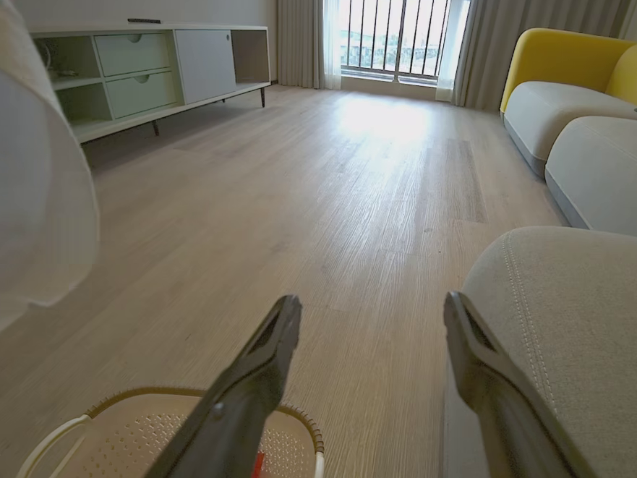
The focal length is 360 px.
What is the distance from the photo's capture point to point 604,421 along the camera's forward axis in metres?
0.216

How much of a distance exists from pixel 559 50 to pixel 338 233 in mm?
2284

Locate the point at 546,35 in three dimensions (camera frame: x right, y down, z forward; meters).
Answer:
(1.532, -1.381, 2.257)

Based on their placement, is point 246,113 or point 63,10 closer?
point 63,10

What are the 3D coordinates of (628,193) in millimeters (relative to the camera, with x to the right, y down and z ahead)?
(814, -121, 843)

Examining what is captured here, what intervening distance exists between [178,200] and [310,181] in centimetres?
50.7

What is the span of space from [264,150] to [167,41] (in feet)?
1.967

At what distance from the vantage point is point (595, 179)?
3.374ft

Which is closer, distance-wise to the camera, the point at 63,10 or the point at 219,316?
the point at 219,316

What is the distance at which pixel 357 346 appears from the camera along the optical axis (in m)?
0.746

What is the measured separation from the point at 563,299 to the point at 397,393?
40.5cm

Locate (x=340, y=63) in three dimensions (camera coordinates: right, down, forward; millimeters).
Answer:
(216, -1707, 3547)

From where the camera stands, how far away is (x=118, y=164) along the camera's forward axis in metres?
1.673

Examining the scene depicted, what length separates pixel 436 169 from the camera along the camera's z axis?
1.720m

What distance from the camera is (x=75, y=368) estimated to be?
72.3cm

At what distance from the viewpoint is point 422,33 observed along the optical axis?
3.330 metres

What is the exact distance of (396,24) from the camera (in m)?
3.343

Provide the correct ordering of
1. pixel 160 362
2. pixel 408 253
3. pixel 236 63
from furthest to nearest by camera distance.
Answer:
pixel 236 63 > pixel 408 253 > pixel 160 362

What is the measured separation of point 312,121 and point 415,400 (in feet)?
6.951

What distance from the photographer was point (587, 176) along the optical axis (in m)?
1.089

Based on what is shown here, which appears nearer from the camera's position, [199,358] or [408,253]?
[199,358]

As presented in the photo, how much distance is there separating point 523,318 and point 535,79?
8.958 feet

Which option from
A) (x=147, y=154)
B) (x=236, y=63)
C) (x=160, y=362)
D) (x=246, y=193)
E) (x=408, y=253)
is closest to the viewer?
(x=160, y=362)
